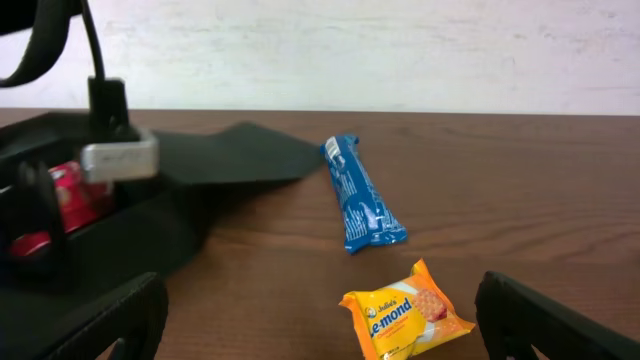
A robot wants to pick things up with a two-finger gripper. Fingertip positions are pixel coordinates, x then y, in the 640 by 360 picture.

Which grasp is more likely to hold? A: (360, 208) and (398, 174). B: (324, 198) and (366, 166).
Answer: B

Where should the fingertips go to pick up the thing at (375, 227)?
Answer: [[314, 195], [377, 178]]

